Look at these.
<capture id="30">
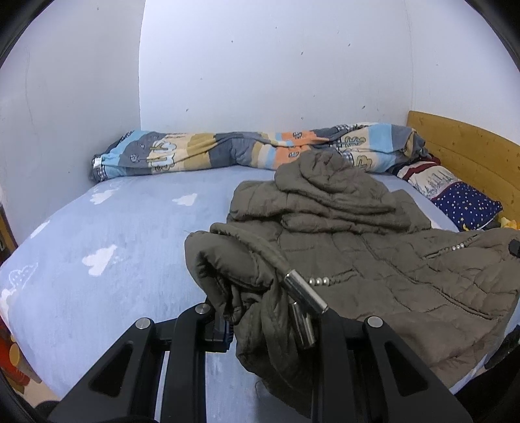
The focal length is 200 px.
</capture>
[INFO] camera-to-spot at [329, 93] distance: 1032 millimeters
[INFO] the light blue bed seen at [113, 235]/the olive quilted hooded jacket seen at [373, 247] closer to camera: the olive quilted hooded jacket
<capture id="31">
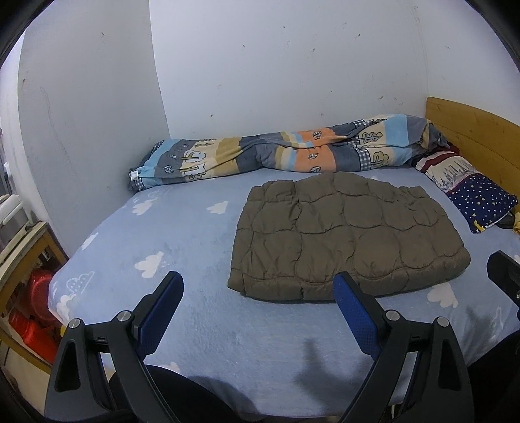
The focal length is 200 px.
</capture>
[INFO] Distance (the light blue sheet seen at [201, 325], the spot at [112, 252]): 431 millimeters
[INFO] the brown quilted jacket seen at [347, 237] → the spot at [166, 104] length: 1457 millimeters
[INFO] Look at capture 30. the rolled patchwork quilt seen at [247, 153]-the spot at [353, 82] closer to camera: the rolled patchwork quilt seen at [247, 153]
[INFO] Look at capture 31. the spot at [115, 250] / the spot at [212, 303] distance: 426 millimeters
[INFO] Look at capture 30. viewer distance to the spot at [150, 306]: 240 millimeters
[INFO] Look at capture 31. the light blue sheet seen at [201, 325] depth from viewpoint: 317 millimeters
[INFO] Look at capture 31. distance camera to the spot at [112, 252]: 521 millimeters
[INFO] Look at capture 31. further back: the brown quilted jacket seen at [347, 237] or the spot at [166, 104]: the spot at [166, 104]
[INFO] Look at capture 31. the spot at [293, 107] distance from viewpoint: 1124 millimeters
